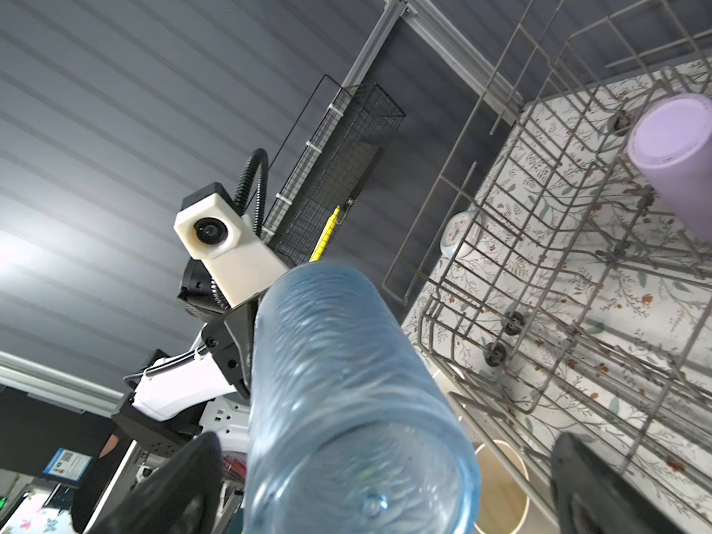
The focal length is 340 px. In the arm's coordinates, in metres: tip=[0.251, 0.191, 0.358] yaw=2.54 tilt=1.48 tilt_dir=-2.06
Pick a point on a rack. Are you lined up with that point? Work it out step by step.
Rack: at (593, 322)
Going straight down, the gripper lands at: (382, 449)
Error right in the image ≈ -0.004 m
Error up in the image ≈ 0.262 m
Image right, in the arm's axes = (cos(yaw), sin(yaw)) = (cos(2.54), sin(2.54)) = (-0.824, 0.566)
Image up, in the arm's axes = (-sin(yaw), cos(yaw)) = (-0.566, -0.824)
Move = error right × image right + error up × image up = -0.004 × (-0.824, 0.566) + 0.262 × (-0.566, -0.824) = (-0.145, -0.218) m
New position = tip + move = (0.251, 0.191) + (-0.145, -0.218) = (0.106, -0.027) m
Length of the move = √((-0.145)² + (-0.218)²) = 0.262 m
Lined up (within 0.02 m)? 0.262 ≥ 0.02, so no
